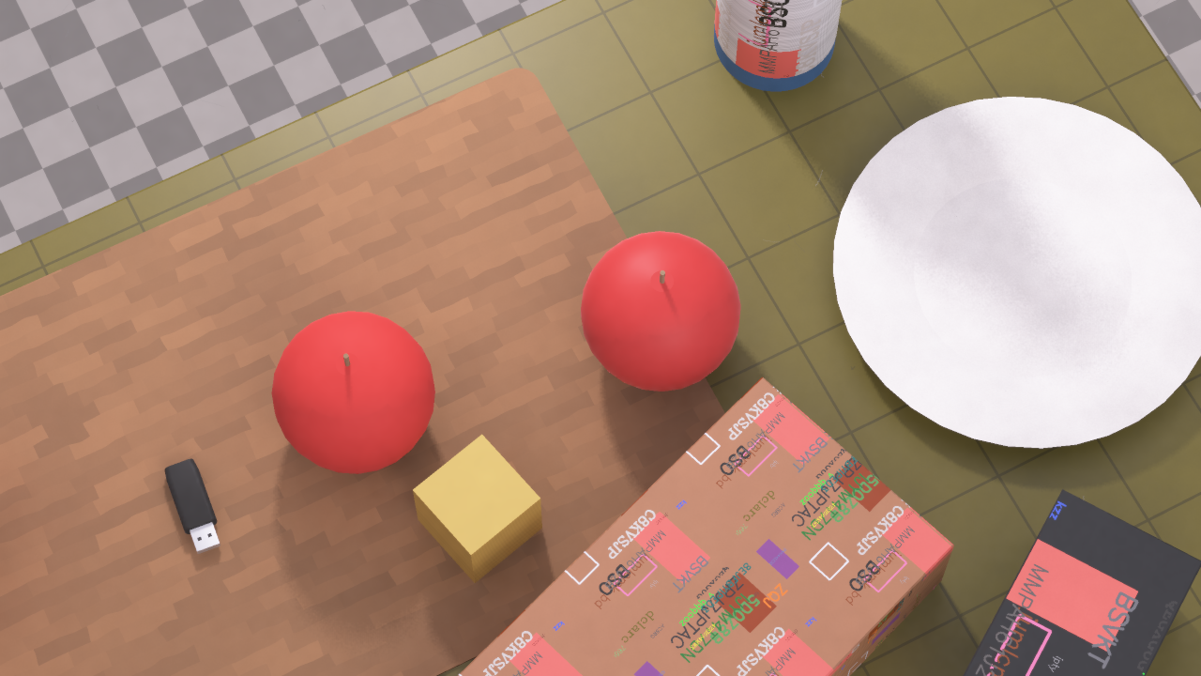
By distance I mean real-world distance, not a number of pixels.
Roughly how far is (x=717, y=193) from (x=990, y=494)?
0.213 m

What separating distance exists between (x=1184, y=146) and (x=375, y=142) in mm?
424

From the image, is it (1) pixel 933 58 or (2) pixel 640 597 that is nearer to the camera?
(2) pixel 640 597

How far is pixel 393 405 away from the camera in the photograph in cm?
135.9

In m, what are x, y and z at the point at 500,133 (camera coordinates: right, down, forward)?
(-0.052, -0.107, 1.488)

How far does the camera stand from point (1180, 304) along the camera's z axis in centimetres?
143.8

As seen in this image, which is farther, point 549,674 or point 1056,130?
point 1056,130

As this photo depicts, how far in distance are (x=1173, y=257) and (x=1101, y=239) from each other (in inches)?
1.50

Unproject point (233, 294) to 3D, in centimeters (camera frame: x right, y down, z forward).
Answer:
(-18.8, -2.2, 145.2)

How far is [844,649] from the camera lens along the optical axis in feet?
4.337

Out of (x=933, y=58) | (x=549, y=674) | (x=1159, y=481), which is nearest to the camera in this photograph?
(x=549, y=674)

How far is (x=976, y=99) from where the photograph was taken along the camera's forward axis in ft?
4.911

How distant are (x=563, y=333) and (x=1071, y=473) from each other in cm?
26.5

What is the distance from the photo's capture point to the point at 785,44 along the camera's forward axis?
145.2 centimetres

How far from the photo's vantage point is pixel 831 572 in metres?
1.337

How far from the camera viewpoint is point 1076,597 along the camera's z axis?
1.318 meters

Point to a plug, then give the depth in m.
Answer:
(192, 504), 1.398 m

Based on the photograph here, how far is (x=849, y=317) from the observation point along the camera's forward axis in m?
1.432
